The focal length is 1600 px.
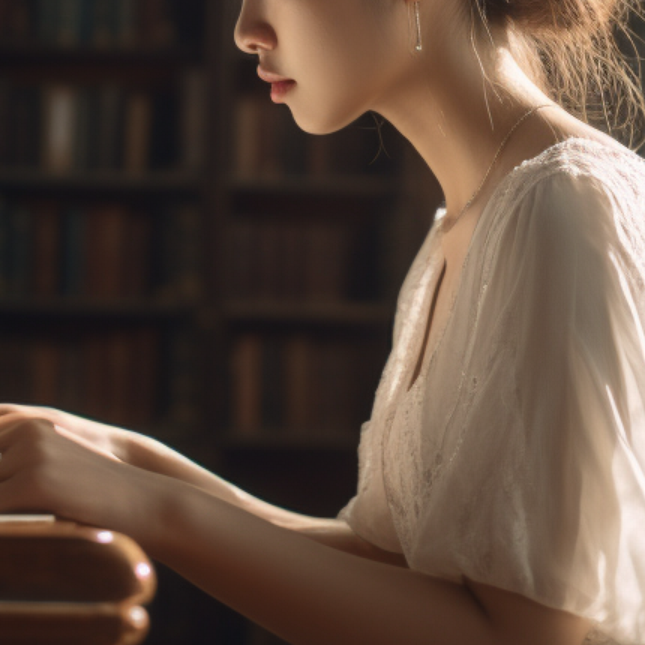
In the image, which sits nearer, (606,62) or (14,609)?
(14,609)

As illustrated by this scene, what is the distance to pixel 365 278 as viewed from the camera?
5.25m

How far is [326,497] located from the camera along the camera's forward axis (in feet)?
17.0

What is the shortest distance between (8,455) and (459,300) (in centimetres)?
35

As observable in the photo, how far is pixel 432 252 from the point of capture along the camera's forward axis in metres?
1.41

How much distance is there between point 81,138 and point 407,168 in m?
1.05

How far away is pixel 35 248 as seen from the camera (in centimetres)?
515

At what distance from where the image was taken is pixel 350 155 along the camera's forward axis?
5.21 m

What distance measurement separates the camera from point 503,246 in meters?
1.03

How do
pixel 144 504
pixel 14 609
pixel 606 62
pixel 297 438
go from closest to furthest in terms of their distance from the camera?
pixel 14 609
pixel 144 504
pixel 606 62
pixel 297 438

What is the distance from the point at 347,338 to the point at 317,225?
38cm

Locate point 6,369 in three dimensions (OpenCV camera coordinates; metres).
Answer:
(-0.99, 0.14, 5.16)

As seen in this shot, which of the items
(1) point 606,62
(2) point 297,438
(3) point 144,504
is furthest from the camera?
(2) point 297,438

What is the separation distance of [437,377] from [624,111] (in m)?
4.08

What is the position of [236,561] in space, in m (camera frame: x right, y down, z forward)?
(-0.05, 0.13, 0.92)

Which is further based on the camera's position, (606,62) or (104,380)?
(104,380)

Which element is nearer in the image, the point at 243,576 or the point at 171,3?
the point at 243,576

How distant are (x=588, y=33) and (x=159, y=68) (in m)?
4.03

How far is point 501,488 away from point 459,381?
0.39ft

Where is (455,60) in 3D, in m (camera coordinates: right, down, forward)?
(0.10, -0.20, 1.22)

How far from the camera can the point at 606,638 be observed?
107 centimetres

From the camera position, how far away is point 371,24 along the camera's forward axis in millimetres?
1174

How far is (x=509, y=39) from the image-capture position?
4.18 feet
